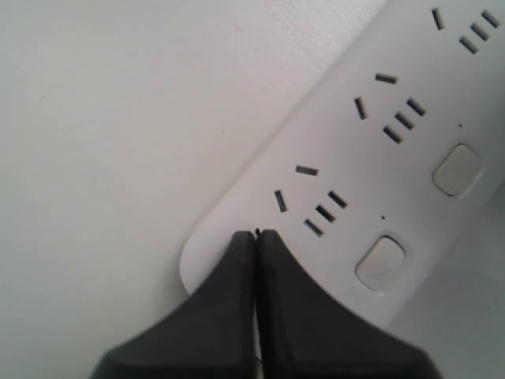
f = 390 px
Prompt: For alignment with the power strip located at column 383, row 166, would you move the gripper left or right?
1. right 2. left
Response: 1. right

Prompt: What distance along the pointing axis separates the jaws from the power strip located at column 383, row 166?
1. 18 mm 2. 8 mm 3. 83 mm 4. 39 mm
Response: 1. 18 mm

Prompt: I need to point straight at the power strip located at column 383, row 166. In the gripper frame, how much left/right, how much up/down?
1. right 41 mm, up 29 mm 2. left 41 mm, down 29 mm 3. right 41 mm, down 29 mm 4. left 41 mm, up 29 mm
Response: 1. right 41 mm, up 29 mm

